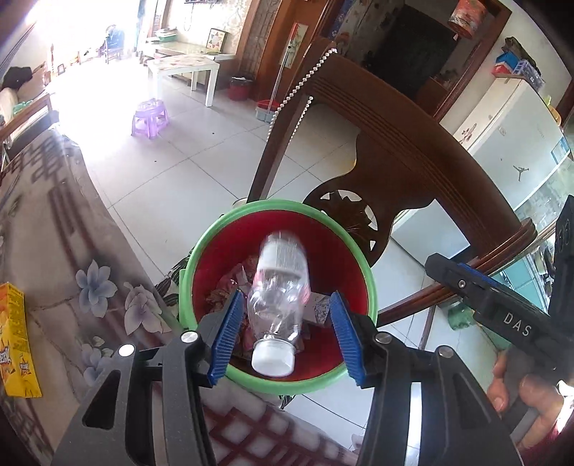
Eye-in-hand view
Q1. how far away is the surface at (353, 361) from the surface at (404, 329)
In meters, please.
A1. 1.327

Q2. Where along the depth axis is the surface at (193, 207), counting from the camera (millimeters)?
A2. 1101

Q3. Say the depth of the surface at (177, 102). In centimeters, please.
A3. 159.5

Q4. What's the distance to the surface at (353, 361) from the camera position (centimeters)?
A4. 7.1

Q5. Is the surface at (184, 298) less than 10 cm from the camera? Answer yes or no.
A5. no

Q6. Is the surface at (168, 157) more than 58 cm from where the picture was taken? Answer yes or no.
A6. yes

